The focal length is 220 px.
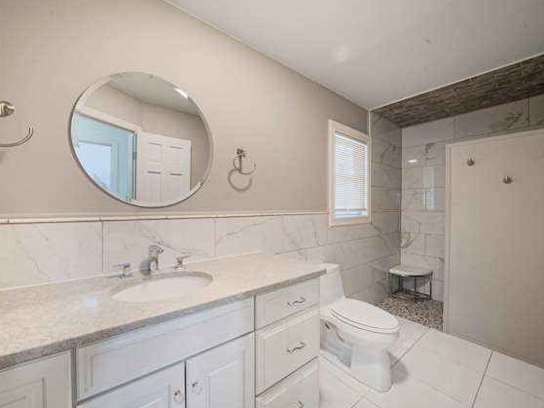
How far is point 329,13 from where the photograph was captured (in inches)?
55.0

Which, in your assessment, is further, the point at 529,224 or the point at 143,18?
the point at 529,224

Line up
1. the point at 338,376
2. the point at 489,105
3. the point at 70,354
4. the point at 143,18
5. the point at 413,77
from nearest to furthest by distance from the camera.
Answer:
the point at 70,354, the point at 143,18, the point at 338,376, the point at 413,77, the point at 489,105

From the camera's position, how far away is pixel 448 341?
2.17 m

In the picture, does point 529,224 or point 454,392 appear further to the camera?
point 529,224

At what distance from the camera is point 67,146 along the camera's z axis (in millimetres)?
944

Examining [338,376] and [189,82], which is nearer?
[189,82]

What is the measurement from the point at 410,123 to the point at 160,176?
334cm

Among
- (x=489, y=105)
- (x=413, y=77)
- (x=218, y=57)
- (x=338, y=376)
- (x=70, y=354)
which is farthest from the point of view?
(x=489, y=105)

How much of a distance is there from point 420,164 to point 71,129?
369 centimetres

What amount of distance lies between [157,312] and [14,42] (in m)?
1.21

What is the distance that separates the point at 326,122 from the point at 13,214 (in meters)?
2.24

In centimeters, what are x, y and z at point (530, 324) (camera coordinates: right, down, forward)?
(201, 94, 189)

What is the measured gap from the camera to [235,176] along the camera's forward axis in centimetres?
152

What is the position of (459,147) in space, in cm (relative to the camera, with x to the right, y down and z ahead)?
(172, -52, 219)

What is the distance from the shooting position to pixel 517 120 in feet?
8.48

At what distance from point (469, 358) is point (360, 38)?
263cm

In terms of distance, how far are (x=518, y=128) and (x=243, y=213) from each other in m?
3.12

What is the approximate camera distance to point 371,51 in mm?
1772

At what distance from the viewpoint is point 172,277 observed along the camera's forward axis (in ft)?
3.70

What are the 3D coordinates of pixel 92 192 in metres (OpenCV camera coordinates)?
(-0.85, -0.06, 1.01)

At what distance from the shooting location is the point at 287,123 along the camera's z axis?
73.2 inches

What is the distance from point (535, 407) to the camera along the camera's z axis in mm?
1509
